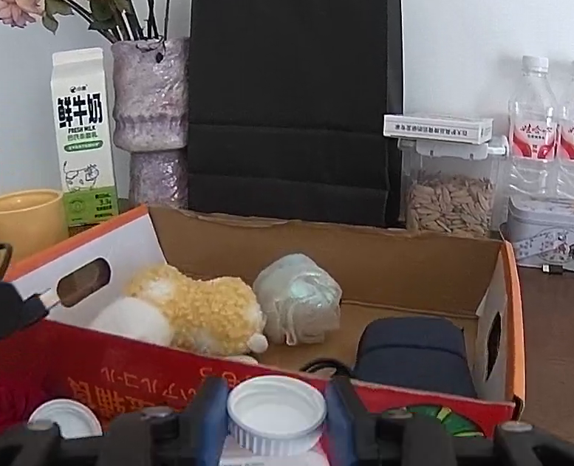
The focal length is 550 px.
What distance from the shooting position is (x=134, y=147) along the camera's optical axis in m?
0.684

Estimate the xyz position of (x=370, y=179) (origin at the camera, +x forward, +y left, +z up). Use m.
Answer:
(0.603, -0.092, 0.060)

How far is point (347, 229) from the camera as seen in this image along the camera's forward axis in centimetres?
44.2

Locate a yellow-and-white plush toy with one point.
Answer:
(195, 307)

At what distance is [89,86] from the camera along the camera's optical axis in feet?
2.131

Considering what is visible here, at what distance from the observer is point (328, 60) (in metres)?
0.588

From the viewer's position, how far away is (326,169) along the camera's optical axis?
0.620 metres

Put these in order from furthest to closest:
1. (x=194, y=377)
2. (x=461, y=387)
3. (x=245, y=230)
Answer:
(x=245, y=230) > (x=461, y=387) > (x=194, y=377)

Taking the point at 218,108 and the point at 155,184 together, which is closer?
the point at 218,108

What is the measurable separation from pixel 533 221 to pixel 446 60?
0.785 ft

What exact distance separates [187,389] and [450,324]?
188mm

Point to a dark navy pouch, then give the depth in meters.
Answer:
(413,355), 0.305 meters

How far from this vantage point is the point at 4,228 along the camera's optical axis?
48.7 centimetres

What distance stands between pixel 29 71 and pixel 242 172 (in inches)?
19.68

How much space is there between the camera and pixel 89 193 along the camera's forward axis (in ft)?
2.251

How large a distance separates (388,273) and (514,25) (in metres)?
0.387

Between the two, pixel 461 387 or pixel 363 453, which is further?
pixel 461 387

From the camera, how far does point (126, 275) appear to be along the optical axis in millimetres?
463

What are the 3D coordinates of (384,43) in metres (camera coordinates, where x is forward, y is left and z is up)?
(0.553, -0.103, 0.202)

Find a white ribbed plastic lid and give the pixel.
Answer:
[276, 416]
